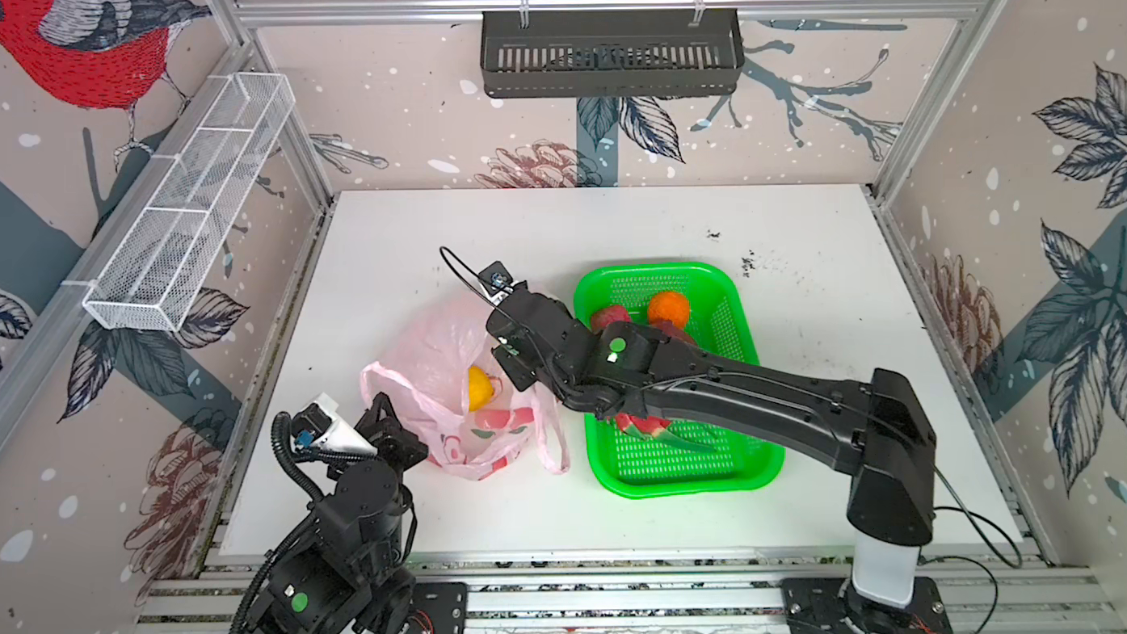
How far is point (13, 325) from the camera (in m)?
0.60
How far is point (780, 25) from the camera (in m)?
1.02
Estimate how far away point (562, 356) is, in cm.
56.3
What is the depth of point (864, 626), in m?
0.66
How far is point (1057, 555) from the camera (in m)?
0.83
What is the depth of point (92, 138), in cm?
71.3
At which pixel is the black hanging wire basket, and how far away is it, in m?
(571, 53), 1.104 m
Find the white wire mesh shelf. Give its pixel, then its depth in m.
(183, 207), 0.797 m
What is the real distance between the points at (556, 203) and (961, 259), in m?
0.77
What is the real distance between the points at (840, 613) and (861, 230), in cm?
73.4
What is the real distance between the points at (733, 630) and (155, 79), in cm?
106.4
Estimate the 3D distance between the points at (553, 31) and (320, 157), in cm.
57.9
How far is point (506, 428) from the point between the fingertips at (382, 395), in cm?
17.7
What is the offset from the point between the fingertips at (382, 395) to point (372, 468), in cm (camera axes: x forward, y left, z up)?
-18.4, -5.0, -2.4
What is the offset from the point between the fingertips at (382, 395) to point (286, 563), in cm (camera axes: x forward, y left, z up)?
-19.4, 2.9, -11.0
